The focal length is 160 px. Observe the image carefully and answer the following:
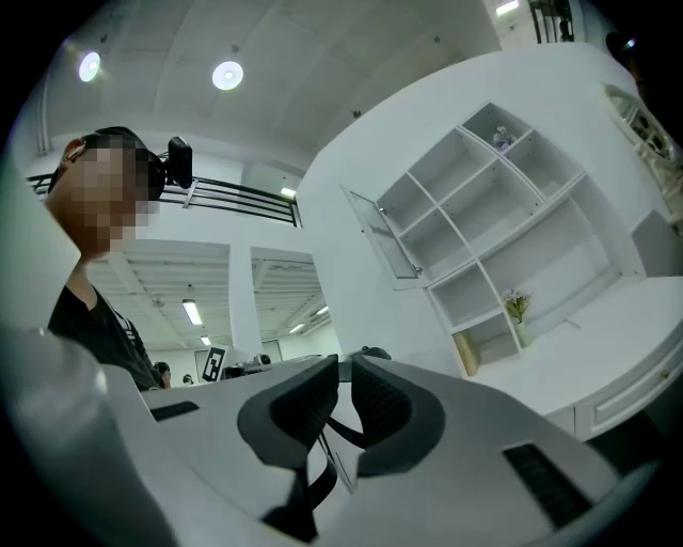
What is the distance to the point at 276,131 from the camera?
328.9 cm

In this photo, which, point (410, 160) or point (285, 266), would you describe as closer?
point (410, 160)

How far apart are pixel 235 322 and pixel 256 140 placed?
4.213 m

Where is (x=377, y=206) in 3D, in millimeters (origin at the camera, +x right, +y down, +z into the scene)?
(226, -451, 1018)

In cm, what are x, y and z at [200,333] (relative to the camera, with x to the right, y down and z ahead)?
(-436.9, 182.1, 378.1)

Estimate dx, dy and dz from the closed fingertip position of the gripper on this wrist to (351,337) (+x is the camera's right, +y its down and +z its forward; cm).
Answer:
(9.0, 57.9, 144.6)

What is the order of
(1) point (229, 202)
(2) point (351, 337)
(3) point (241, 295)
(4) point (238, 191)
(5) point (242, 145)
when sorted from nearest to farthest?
(3) point (241, 295) < (2) point (351, 337) < (1) point (229, 202) < (4) point (238, 191) < (5) point (242, 145)

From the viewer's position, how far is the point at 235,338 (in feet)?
3.736

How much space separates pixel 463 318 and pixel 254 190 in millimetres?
3184

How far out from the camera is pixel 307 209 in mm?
2322

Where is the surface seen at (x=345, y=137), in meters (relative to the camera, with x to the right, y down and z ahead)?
(0.024, -1.819, 1.761)

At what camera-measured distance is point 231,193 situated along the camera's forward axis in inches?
80.59

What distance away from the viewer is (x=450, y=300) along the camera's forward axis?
88.2 cm

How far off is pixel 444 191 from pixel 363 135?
1.297 metres

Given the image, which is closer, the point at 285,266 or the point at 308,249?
the point at 308,249

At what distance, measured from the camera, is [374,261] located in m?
1.383

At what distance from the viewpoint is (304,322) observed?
5410mm

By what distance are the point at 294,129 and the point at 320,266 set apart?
421.5 centimetres

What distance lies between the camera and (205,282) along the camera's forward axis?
222.6 cm

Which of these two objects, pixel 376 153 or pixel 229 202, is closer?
pixel 376 153

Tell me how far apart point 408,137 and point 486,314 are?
4.922ft

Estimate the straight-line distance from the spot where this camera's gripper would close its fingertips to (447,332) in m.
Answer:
0.822

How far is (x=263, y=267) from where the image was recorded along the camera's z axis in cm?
216.1

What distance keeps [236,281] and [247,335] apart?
1.721ft

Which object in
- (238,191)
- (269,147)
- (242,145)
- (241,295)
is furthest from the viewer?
(269,147)

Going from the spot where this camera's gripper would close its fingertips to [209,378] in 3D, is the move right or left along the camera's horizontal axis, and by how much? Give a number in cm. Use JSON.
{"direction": "left", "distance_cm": 18.7}

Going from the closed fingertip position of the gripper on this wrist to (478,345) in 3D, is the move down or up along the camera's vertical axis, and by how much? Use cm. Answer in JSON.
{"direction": "down", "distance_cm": 36.1}
